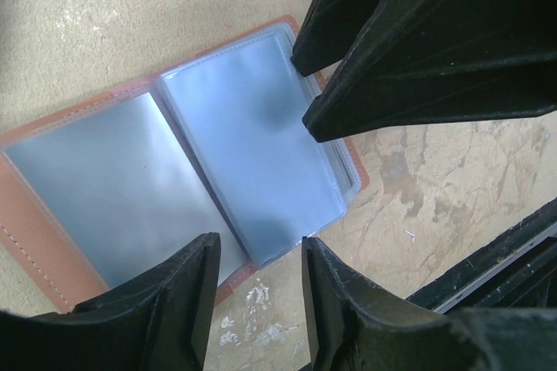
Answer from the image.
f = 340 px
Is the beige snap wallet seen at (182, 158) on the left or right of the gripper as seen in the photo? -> left
